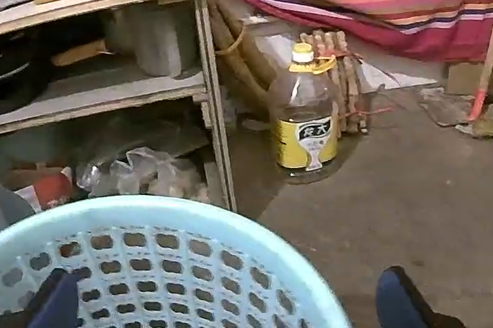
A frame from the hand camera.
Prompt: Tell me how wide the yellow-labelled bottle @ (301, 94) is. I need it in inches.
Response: about 6.0 in

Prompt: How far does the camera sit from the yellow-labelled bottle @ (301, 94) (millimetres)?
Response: about 948 mm

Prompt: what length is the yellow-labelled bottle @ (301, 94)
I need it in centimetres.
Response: about 32.9 cm

